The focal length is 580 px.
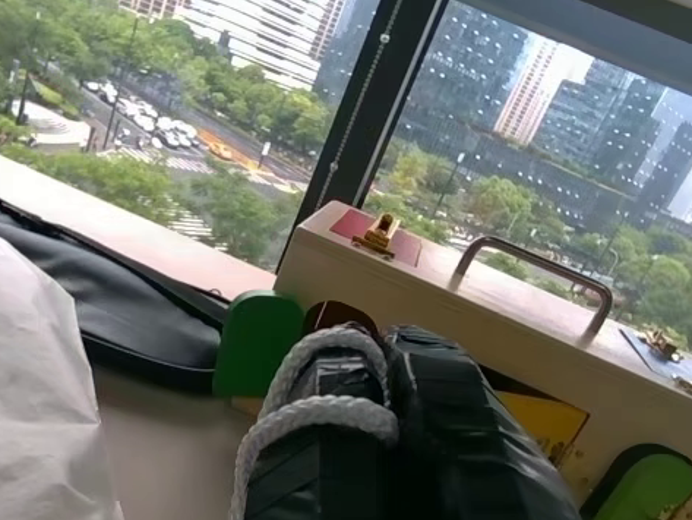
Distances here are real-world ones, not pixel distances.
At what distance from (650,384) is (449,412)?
1.167 feet

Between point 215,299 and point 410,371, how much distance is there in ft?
1.455

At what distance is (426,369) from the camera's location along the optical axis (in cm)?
7.4

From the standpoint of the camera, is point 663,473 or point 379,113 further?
point 379,113

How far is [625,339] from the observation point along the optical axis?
1.386 feet

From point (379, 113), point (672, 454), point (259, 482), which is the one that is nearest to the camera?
point (259, 482)

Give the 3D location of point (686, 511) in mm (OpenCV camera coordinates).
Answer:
(220, 163, 374)

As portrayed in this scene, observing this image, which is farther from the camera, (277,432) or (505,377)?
(505,377)

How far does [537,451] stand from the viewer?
0.221 feet

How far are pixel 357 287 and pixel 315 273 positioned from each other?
0.098ft

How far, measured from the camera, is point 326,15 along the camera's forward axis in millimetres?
780

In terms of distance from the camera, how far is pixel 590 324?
41.4cm

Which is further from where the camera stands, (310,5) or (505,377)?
(310,5)

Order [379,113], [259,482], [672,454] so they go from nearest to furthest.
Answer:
[259,482] < [672,454] < [379,113]

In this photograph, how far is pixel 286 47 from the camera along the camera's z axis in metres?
0.811

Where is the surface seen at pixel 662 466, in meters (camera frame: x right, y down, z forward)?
(0.198, 0.130, 0.364)

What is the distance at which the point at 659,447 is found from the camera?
0.367 metres

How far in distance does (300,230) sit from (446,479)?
326mm

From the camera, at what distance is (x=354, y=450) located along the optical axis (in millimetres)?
62

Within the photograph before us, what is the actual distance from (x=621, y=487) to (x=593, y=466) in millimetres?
19

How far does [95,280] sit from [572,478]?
37.9 cm

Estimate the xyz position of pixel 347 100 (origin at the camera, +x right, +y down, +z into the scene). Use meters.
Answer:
(0.001, -0.197, 0.724)

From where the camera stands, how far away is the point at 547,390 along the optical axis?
37.4 centimetres
